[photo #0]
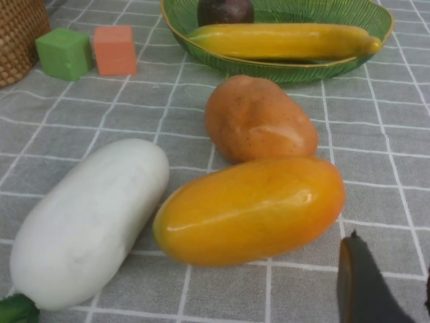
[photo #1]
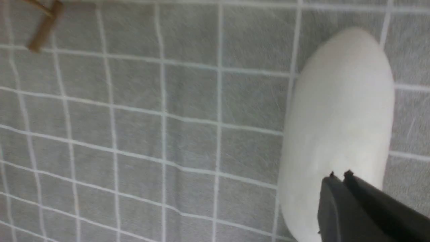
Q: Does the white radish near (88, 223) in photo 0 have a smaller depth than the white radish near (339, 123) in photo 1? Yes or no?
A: no
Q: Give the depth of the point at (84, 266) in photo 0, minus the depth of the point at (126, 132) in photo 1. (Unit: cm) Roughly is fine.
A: -5 cm
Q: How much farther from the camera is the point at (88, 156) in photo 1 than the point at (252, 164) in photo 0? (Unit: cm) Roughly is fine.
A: 5 cm
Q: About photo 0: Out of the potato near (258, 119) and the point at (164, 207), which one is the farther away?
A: the potato near (258, 119)
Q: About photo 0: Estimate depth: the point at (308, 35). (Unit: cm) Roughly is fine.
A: 41 cm
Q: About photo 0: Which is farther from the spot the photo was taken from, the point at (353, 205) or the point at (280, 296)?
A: the point at (353, 205)
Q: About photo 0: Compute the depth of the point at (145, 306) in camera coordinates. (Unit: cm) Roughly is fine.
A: 23 cm
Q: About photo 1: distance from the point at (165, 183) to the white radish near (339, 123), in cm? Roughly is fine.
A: 15 cm
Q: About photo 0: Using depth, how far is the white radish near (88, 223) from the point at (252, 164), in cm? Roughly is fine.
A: 10 cm
